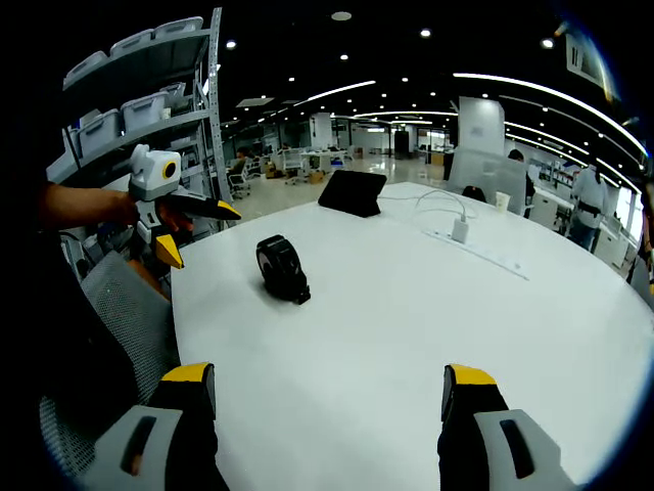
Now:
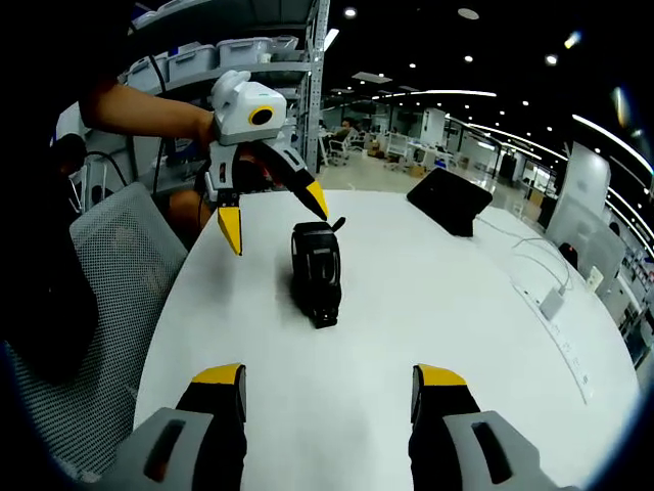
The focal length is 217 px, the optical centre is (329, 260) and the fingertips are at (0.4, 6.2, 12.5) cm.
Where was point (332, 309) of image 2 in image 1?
[304, 288]
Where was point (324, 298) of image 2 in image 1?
[297, 281]
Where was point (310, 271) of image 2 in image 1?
[282, 267]
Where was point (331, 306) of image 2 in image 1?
[303, 286]
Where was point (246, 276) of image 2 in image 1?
[229, 295]
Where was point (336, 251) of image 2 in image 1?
[292, 250]
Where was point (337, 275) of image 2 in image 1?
[299, 266]
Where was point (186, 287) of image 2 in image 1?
[184, 321]
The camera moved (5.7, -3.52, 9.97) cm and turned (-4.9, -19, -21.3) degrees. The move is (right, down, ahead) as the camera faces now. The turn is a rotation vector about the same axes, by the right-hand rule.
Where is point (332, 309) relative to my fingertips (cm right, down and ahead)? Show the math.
In image 1: (304, 288)
Lens distortion: small
With the camera's turn undone = (304, 288) rotated by (4.9, 19, 21.3) degrees = (370, 272)
Parallax in x = 370 − 332 = 38 px
Pixels from centre = 370 − 329 = 41 px
Depth = (focal length × move right − pixels from centre × move ahead) ÷ parallax = (217 × 5.7 − 41 × 9.97) ÷ 38 = (1236.9 − 408.77) ÷ 38 = 828.13 ÷ 38 = 21.8 cm
Right of the camera ≈ 0.2 cm
Down from the camera ≈ 5.1 cm
Offset = (right, down, depth) − fingertips = (0.2, 5.1, 21.8) − (0.4, 6.2, 12.5) = (-0.2, -1.1, 9.3) cm
Is that point where the fingertips would close? no
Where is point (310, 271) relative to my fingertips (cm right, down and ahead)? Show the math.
In image 1: (282, 267)
Lens distortion: small
With the camera's turn undone = (282, 267) rotated by (4.9, 19, 21.3) degrees = (357, 245)
Parallax in x = 357 − 310 = 47 px
Pixels from centre = 357 − 329 = 28 px
Depth = (focal length × move right − pixels from centre × move ahead) ÷ parallax = (217 × 5.7 − 28 × 9.97) ÷ 47 = (1236.9 − 279.16) ÷ 47 = 957.74 ÷ 47 = 20.4 cm
Right of the camera = (x − centre x) × depth ÷ focal length = (310 − 329) × 20.4 ÷ 217 = -1.8 cm
Down from the camera = (y − centre y) × depth ÷ focal length = (271 − 260) × 20.4 ÷ 217 = 1.0 cm
Offset = (right, down, depth) − fingertips = (-1.8, 1.0, 20.4) − (0.4, 6.2, 12.5) = (-2.2, -5.2, 7.9) cm
Is that point where the fingertips would close? no
